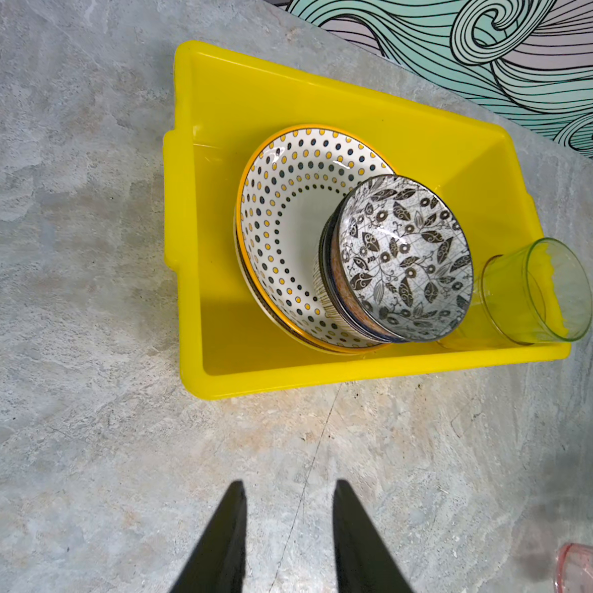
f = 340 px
Work out how far left or right the yellow plastic bin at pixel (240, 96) is from the claw.
left: 1.5 inches
Work out how far left or right the black-white leafy bowl at pixel (404, 264) is from the claw.
right: 4.0 inches
In the wrist camera's image, what's the vertical gap between the yellow plastic bin and the gripper's pointing direction?
up: 4.0 inches
tcp to the black-white leafy bowl at pixel (404, 264) along the approach axis, how far
about 8.3 inches
gripper pushed 20 inches where it points... still short of the yellow plastic bin? True or false?
false
